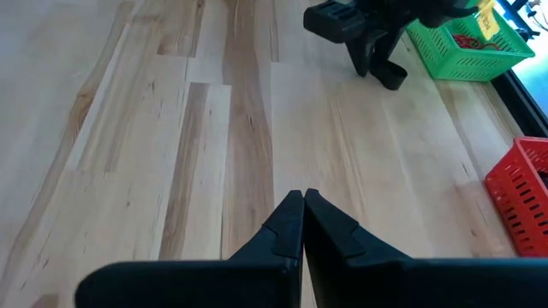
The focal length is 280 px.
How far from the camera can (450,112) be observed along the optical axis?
34.3cm

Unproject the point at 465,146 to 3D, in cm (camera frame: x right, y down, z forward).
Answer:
(21.3, -0.8, 31.6)

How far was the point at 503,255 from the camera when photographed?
0.821 ft

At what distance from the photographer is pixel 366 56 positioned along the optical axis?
0.318 m

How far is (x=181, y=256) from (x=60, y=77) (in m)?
0.224

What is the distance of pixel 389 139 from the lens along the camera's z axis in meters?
0.303

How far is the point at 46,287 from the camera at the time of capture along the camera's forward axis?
0.183 m

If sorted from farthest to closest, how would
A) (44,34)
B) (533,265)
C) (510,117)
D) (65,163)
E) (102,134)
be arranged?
(510,117)
(44,34)
(102,134)
(65,163)
(533,265)

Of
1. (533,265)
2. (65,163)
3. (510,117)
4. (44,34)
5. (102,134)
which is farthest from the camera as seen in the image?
(510,117)

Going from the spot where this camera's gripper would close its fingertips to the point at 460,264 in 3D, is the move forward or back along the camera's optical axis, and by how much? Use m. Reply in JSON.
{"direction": "back", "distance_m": 0.075}

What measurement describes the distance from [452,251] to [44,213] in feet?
1.101

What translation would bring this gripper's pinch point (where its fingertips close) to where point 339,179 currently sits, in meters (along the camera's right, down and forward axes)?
(0.047, 0.006, 0.157)

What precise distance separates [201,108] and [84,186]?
0.405 feet

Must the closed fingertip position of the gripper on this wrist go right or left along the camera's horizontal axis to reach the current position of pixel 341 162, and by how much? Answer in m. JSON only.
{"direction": "right", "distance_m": 0.051}

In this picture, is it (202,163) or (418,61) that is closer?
(202,163)

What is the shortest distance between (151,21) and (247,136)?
207mm

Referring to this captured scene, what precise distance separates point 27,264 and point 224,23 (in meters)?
0.321

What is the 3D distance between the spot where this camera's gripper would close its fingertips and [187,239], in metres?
0.141

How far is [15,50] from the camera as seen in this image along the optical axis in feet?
0.936

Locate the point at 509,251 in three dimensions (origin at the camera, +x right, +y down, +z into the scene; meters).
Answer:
(0.211, 0.089, 0.253)

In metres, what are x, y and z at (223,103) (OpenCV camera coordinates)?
(-0.059, -0.054, 0.292)

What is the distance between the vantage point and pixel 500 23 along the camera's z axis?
0.382 meters

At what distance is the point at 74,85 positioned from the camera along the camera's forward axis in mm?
273

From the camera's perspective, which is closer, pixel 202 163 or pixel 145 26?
pixel 202 163

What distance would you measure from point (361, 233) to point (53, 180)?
0.253 m

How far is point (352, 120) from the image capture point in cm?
31.0

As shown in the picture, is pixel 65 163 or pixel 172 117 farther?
pixel 172 117
